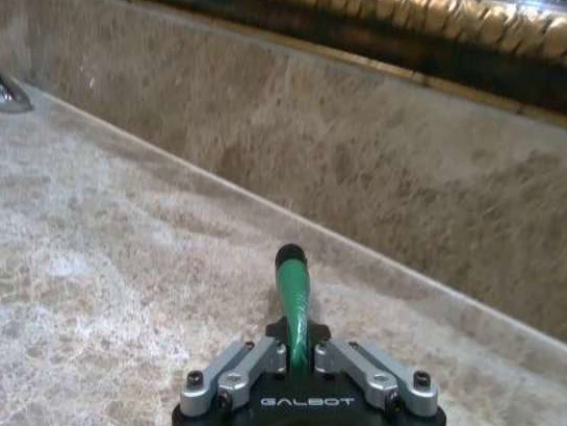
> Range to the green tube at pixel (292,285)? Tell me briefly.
Depth: 22 cm.
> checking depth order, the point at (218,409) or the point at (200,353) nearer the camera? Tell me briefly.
The point at (218,409) is the nearer one.
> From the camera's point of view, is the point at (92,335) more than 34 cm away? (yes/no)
No
